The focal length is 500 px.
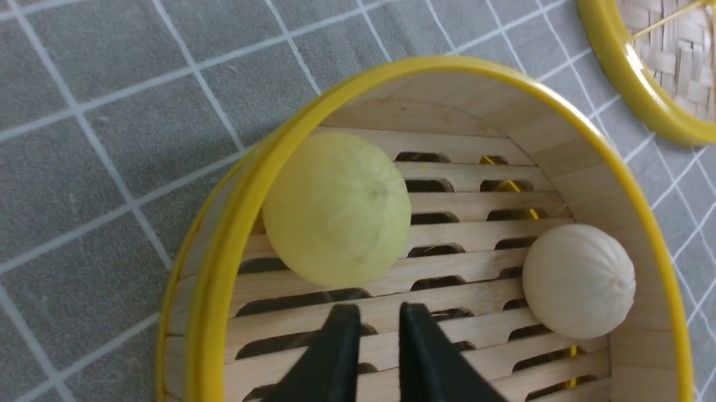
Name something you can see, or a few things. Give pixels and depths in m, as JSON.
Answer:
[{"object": "yellow bun", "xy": [335, 209], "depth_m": 0.151}]

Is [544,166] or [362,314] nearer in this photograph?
[362,314]

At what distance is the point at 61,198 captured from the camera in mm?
167

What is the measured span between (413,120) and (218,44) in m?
0.09

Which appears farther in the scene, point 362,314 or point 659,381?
point 659,381

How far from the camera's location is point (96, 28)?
0.18 meters

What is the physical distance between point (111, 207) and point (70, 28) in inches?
2.60

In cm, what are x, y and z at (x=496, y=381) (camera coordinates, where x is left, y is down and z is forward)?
(-5.5, 7.2, 20.9)

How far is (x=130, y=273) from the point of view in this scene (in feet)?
0.56

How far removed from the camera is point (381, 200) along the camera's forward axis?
0.16 meters

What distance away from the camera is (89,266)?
167 mm

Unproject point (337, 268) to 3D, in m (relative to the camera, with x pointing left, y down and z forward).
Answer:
(0.007, 0.019, 0.156)

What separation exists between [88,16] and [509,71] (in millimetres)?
161

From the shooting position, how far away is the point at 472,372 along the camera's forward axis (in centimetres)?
8.6

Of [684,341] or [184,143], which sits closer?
[184,143]

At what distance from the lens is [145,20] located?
0.636 feet

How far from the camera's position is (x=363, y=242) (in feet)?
0.51

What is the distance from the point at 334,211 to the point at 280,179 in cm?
1.9
